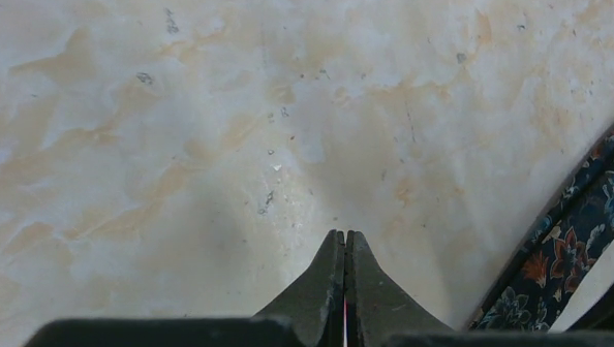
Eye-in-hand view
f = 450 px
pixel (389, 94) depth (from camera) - 22 cm
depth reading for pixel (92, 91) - 17 cm
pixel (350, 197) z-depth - 21 cm
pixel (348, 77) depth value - 22 cm
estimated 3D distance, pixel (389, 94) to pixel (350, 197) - 6 cm
